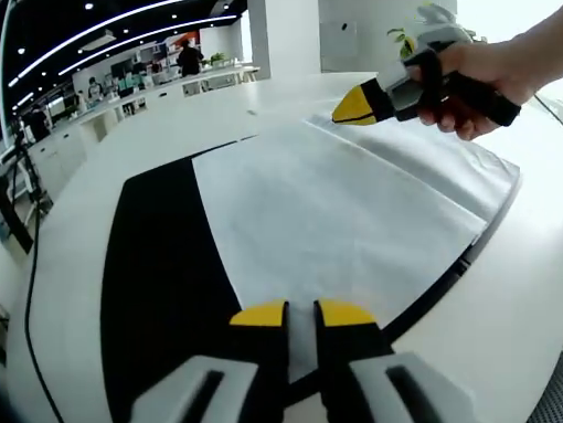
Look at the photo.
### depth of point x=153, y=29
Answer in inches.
Point x=153, y=29 sits about 161.0 inches away.

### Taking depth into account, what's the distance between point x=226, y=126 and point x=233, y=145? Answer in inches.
About 4.5 inches, straight-line.

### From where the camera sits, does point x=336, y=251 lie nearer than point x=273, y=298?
no

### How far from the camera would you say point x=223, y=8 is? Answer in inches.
Somewhere near 172.6 inches.

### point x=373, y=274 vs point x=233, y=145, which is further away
Probably point x=233, y=145.

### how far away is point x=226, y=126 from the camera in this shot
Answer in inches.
The depth is 15.9 inches.

